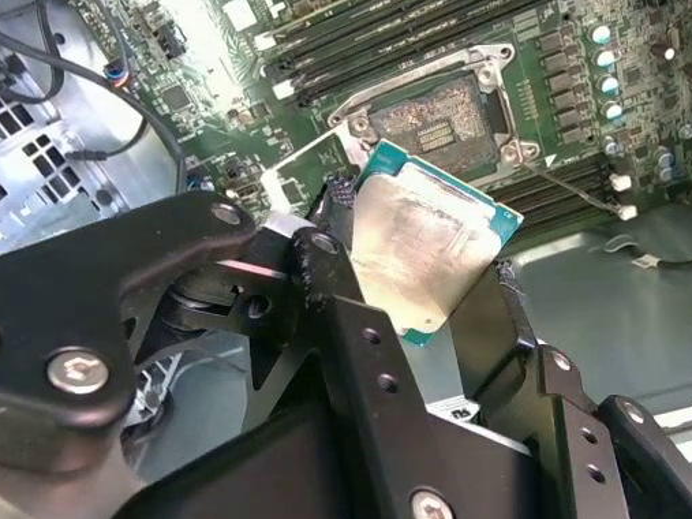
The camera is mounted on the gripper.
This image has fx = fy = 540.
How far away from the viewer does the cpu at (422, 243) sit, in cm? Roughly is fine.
15 cm.
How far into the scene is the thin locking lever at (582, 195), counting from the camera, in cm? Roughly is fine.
31 cm.
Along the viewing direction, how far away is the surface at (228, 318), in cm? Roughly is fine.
11 cm.
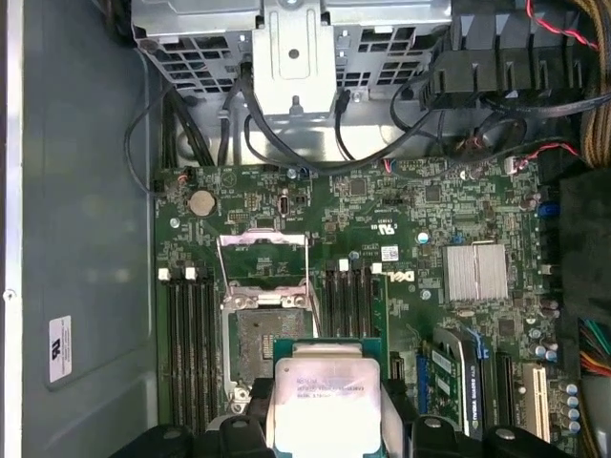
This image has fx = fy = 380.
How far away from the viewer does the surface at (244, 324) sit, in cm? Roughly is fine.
29 cm.
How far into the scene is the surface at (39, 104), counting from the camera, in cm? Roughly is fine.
17 cm.
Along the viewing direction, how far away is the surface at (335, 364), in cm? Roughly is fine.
15 cm.
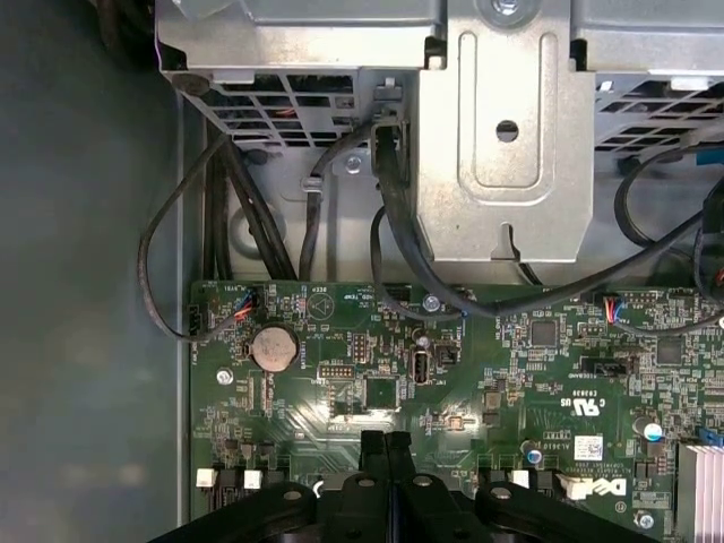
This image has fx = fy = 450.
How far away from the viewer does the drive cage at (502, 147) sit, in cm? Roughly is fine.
12 cm.
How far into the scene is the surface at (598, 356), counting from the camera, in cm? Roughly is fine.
20 cm.
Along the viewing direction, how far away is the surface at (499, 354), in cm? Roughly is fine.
21 cm.
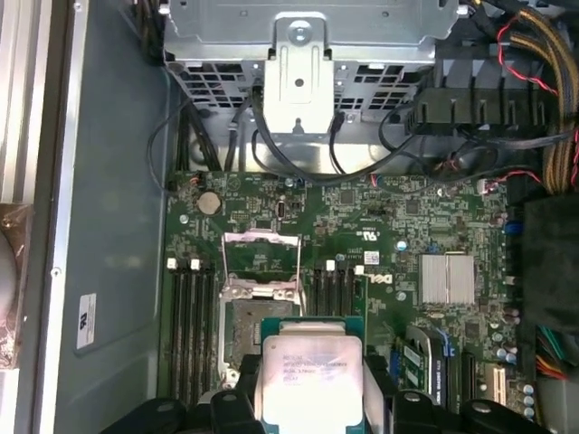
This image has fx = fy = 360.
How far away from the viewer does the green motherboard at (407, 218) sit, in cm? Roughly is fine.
32 cm.
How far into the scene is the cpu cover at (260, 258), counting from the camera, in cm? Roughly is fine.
32 cm.
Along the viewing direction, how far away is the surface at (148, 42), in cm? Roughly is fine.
26 cm.
